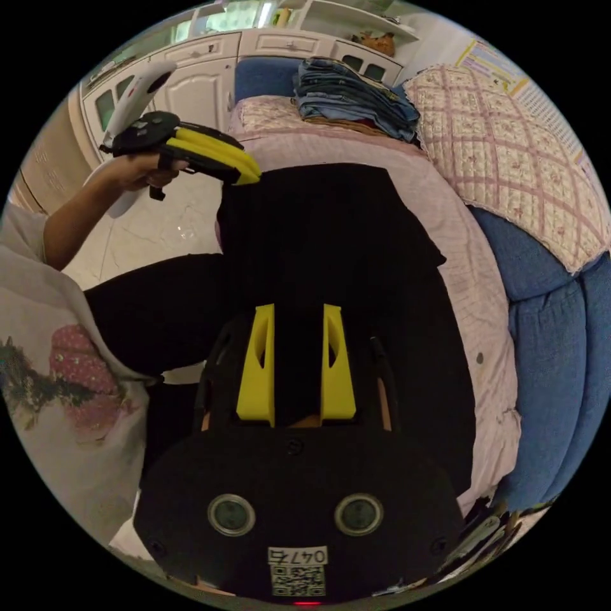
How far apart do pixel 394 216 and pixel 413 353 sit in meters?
0.269

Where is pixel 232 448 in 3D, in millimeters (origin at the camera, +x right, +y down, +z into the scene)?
(-24, 42, 43)

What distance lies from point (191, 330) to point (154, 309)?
0.070m

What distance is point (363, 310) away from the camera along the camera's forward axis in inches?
10.23

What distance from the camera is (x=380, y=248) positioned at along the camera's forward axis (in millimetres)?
288

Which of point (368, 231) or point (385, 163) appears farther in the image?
point (385, 163)

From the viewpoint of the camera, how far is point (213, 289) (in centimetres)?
23.3

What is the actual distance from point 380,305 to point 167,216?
131.9 centimetres

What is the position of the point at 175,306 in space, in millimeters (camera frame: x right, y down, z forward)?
(-192, -8, 216)

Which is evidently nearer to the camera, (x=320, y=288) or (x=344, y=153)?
(x=320, y=288)

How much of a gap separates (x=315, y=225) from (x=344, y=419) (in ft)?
0.926

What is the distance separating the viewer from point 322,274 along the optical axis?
0.854 feet

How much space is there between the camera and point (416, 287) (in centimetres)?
28.6

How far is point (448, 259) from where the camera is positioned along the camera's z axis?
35.1 centimetres

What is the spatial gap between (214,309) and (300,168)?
319mm

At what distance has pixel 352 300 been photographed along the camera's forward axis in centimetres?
26.0

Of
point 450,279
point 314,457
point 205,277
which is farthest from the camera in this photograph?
point 450,279

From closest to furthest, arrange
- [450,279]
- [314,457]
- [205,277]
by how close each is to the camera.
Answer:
[314,457], [205,277], [450,279]

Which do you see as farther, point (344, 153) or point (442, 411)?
point (344, 153)

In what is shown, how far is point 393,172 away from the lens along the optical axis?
0.396 m

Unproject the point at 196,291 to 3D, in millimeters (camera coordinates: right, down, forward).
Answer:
(-160, -30, 227)

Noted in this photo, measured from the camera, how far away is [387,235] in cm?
29.7

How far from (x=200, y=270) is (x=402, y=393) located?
0.361 metres
